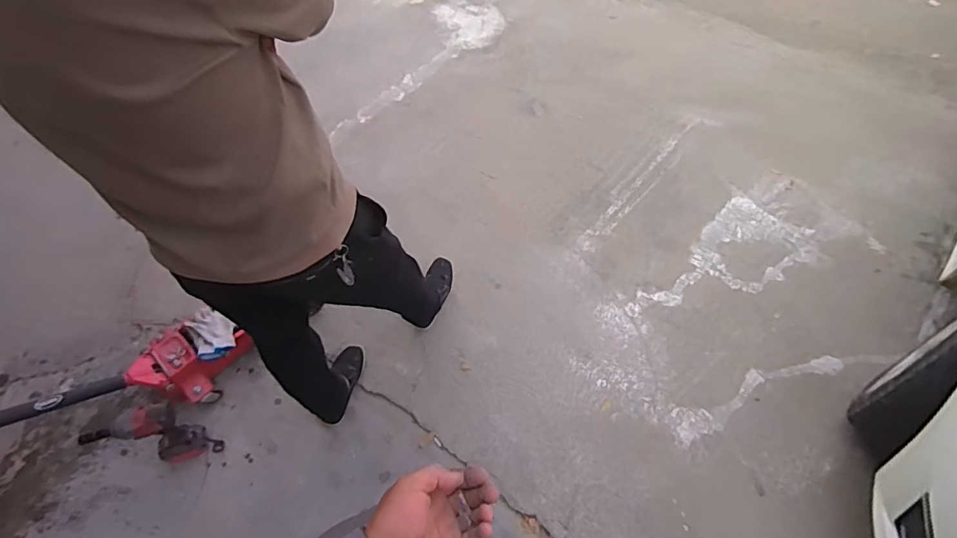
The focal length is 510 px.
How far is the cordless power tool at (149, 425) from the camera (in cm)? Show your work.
Edges: (77, 439), (224, 445)
Real size across the view ≈ 42.8 cm
Size in the image = sqrt((224 - 77)^2 + (445 - 439)^2) = 147 px
Depth = focal length * real size / size in the image = 510 * 42.8 / 147 = 148.5 cm
